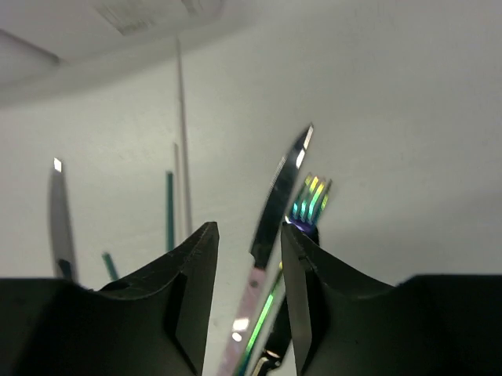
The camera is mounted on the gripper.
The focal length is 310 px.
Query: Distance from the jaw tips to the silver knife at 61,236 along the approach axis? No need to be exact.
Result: 0.06 m
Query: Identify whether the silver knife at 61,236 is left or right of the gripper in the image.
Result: left
